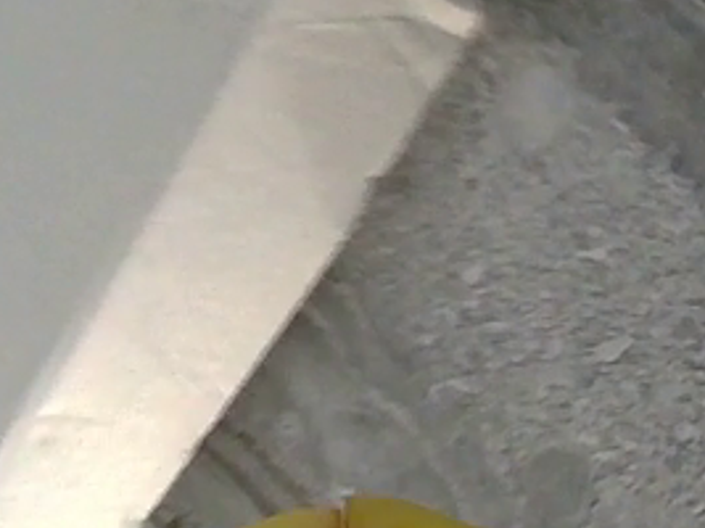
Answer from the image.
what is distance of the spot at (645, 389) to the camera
That's 14.1cm.

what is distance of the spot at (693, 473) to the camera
That's 14.0cm.

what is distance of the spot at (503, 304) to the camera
That's 15.1cm.

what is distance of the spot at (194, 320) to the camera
That's 16.3cm.

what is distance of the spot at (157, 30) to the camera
That's 13.7cm.

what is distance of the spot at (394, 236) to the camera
That's 16.1cm.

